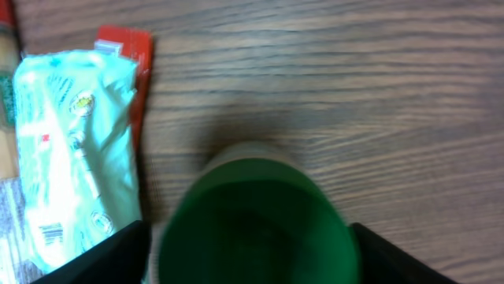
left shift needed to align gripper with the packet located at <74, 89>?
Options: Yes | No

Yes

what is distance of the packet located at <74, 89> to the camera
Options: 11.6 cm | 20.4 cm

11.6 cm

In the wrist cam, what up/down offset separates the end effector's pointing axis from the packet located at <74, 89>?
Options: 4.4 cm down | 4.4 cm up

4.4 cm up

